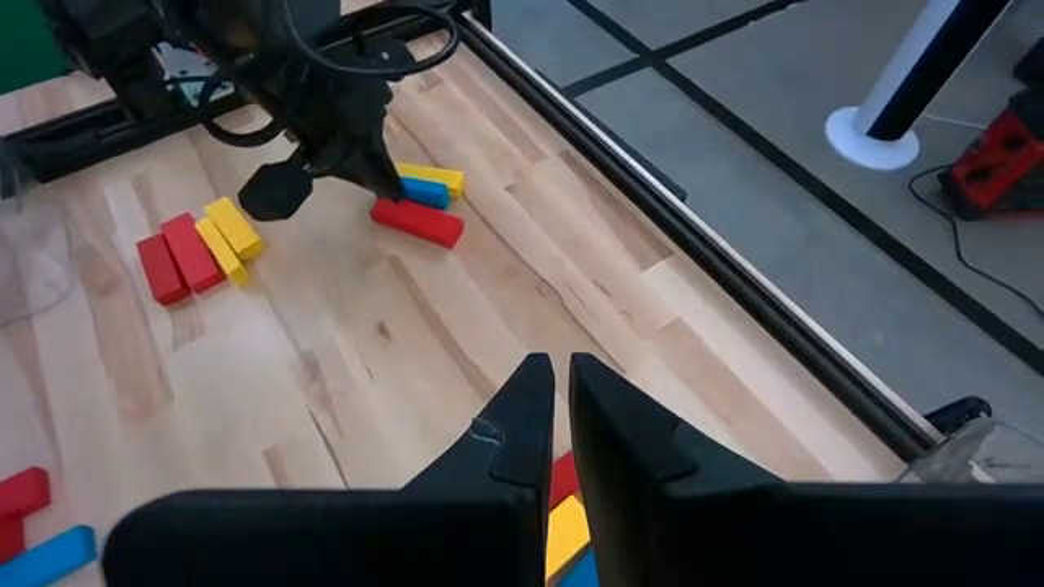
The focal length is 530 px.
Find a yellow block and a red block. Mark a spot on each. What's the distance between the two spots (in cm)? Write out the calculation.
Yellow block: at (222, 212), depth ≈ 51.8 cm
Red block: at (408, 217), depth ≈ 51.6 cm
Difference in the image plane ≈ 18.4 cm
Depth difference = 51.8 - 51.6 = 0.2 cm
Total distance = √(difference in the image plane² + depth difference²) = √(18.4² + 0.2²) = 18.4 cm
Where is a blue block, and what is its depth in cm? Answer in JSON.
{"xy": [44, 563], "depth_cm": 35.7}
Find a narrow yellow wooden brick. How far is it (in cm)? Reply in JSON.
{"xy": [234, 268], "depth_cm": 47.9}
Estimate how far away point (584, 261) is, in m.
0.51
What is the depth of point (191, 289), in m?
0.49
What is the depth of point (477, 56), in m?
0.68
